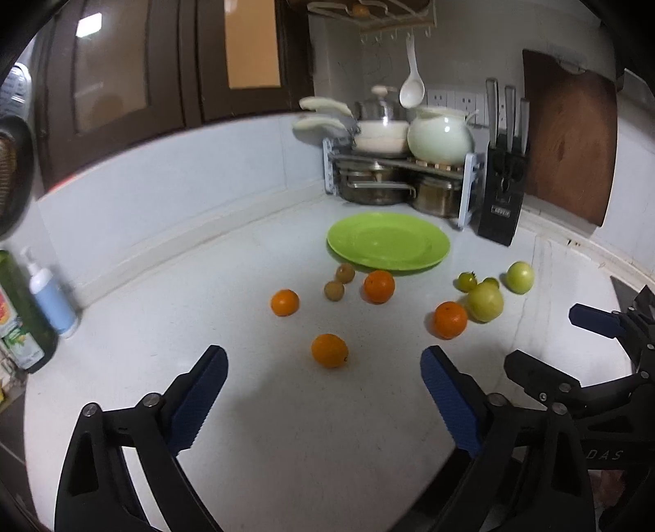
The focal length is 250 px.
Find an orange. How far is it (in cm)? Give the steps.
Pixel: (379, 286)
Endpoints: (374, 304), (382, 271)
Size in pixels = √((382 − 374)² + (304 − 271)²) = 34 px
True size ≈ 4.3 cm
Distance from the camera = focal length × true size ÷ size in pixels = 250 × 4.3 ÷ 34 = 31.6 cm
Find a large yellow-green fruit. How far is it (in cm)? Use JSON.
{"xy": [484, 302], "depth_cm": 25.4}
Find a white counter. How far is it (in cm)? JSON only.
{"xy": [286, 429], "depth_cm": 19.2}
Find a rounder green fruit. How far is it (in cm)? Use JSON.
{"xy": [520, 277], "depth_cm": 29.2}
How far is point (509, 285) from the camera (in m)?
0.315
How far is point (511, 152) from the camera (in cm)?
32.4
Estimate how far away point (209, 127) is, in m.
0.424
